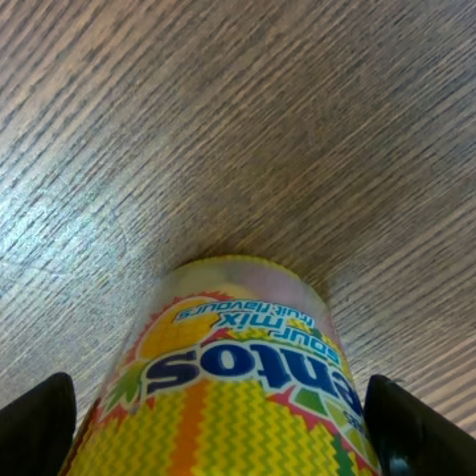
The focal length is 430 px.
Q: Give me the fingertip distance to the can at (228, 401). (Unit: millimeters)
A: Approx. 31 millimetres
